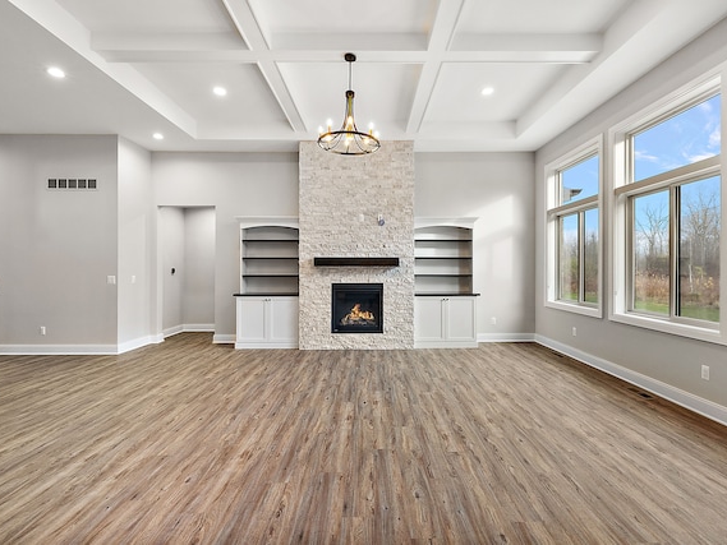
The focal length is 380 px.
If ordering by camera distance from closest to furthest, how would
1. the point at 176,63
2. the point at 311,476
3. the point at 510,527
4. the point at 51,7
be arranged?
the point at 510,527 < the point at 311,476 < the point at 51,7 < the point at 176,63

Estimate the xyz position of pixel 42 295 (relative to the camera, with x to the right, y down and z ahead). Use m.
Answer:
(-4.64, 0.33, 5.60)

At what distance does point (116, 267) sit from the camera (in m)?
5.66

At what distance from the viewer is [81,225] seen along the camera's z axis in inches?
222

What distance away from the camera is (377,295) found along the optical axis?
237 inches

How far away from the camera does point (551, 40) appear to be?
3632 mm

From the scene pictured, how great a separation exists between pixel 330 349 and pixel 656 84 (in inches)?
200

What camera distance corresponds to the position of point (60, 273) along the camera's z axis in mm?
5614

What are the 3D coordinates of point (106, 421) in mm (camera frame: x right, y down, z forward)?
(-2072, 1207, 3111)

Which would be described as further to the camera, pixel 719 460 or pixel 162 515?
pixel 719 460

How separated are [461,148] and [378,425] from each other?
482 cm

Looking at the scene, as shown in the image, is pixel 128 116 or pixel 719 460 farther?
pixel 128 116

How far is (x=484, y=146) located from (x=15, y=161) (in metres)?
7.00

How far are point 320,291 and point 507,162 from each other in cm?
385

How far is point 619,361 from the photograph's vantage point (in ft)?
13.8

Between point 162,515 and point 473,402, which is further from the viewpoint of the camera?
point 473,402

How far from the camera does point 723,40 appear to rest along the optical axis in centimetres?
294

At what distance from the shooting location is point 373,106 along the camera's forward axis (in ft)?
17.2

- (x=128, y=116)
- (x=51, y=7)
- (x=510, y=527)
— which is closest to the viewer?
(x=510, y=527)

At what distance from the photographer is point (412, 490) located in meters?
2.09

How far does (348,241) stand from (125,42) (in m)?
3.52

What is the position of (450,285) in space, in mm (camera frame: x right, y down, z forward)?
(1504, 219, 6502)

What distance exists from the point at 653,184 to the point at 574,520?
134 inches
